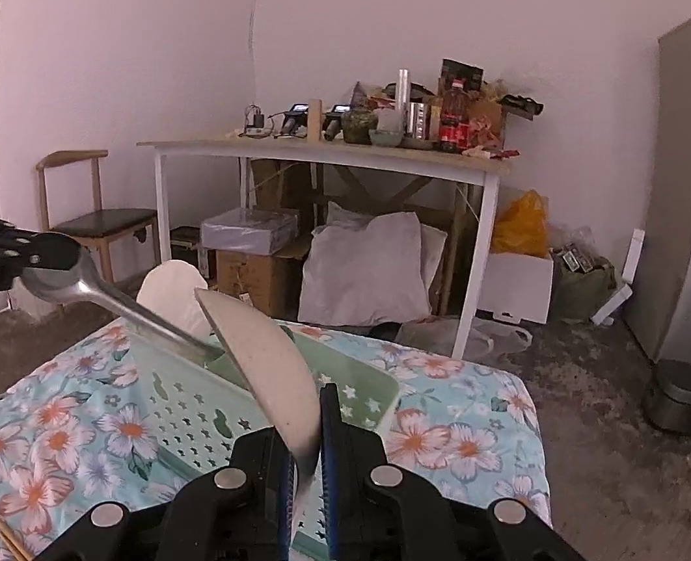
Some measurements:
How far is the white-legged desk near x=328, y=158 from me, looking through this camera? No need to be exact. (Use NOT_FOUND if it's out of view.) 1.0 meters
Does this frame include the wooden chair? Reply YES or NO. YES
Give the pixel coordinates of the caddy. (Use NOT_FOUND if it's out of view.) x=178, y=412
